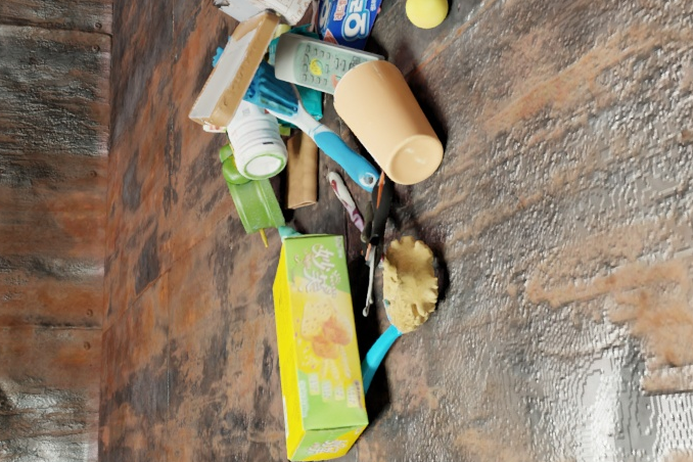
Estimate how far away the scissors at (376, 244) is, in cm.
90.4
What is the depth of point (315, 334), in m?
1.00
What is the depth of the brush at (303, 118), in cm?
111.7
